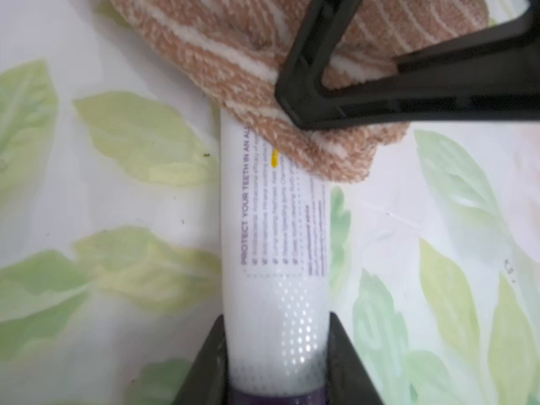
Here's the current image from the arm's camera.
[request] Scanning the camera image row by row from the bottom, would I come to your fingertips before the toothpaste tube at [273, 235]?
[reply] yes
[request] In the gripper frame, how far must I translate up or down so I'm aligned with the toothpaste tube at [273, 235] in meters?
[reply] up: 0.033
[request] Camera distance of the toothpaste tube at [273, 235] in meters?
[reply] 0.084
